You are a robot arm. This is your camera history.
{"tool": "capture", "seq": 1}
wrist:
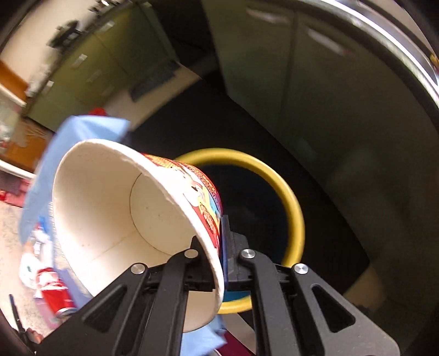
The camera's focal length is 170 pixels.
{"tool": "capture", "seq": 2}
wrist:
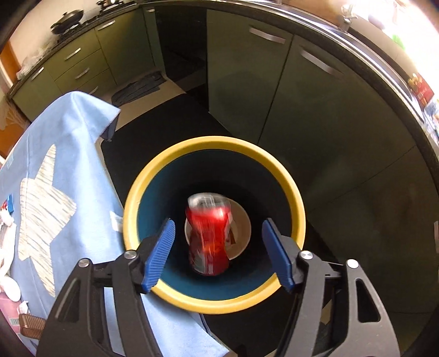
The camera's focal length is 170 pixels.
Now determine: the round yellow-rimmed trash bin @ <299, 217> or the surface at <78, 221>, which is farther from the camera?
The round yellow-rimmed trash bin @ <299, 217>
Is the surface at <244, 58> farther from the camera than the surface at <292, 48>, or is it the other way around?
The surface at <244, 58>
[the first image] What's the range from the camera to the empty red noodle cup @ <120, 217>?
0.132 meters
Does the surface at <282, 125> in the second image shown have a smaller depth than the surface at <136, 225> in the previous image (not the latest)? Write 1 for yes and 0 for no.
0
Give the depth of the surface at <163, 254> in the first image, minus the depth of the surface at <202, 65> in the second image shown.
-0.574 meters
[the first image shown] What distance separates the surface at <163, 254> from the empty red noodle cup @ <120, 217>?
0.054 meters
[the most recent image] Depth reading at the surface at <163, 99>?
1.134 meters
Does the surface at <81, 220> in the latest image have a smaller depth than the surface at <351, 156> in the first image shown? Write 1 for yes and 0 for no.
1
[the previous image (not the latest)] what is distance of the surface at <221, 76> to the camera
0.846 meters
